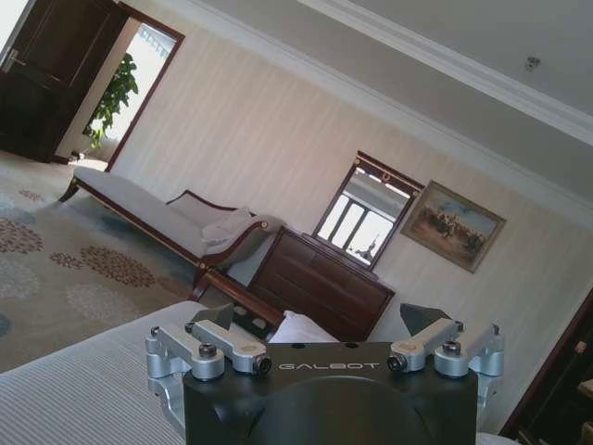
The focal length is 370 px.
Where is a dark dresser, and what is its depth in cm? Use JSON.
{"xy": [303, 277], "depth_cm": 327.5}
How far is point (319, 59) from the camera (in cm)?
362.4
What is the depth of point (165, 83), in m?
4.024
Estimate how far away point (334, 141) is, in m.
3.758
